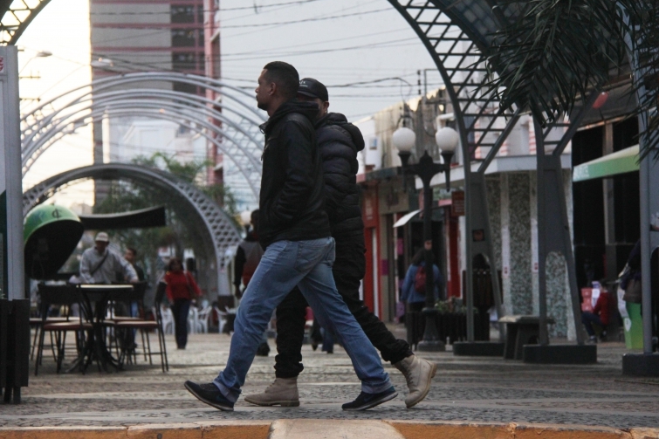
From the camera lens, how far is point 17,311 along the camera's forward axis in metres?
8.87

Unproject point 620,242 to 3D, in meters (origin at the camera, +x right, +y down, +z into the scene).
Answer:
(5.46, 0.43, 24.51)

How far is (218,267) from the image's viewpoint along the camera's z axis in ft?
176

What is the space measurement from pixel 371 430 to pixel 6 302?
3767 mm

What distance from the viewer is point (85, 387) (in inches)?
449

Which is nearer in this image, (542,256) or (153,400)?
(153,400)

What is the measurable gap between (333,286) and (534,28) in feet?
8.53

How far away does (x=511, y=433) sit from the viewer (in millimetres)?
6397

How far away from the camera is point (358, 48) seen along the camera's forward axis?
60.2 metres

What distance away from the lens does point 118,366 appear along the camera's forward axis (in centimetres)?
1532

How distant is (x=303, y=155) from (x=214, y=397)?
4.69 feet

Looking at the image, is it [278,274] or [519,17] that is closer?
[278,274]

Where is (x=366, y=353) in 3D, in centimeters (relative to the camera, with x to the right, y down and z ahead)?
(21, 77, 749)

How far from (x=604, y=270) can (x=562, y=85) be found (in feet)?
59.0

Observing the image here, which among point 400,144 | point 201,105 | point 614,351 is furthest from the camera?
point 201,105

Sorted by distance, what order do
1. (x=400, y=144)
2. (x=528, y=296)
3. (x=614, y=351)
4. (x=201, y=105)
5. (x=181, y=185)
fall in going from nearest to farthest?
(x=614, y=351) < (x=400, y=144) < (x=528, y=296) < (x=201, y=105) < (x=181, y=185)

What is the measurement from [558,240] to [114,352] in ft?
28.6

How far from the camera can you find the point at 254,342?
7.37 meters

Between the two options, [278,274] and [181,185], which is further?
[181,185]

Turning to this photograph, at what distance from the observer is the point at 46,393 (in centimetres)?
1046

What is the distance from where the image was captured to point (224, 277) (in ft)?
180

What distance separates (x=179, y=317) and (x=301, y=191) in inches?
604

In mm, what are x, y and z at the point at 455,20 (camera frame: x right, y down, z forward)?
(1451, -2298, 15051)
